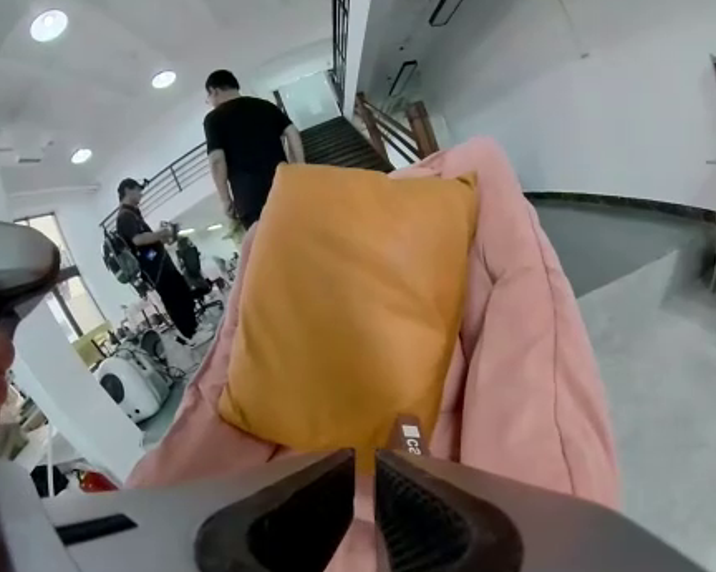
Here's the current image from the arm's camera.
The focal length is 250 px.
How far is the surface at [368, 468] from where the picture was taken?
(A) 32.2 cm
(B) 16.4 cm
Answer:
(A) 32.2 cm
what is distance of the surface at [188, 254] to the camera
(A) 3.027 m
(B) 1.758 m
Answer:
(A) 3.027 m
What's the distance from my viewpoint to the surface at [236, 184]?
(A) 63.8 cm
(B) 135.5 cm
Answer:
(B) 135.5 cm
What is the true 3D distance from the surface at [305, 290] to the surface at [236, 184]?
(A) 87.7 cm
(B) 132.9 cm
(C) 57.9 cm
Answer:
(B) 132.9 cm
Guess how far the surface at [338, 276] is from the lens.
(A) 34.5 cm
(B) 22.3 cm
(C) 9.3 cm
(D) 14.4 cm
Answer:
(A) 34.5 cm
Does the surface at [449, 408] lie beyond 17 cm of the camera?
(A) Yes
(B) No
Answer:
(A) Yes
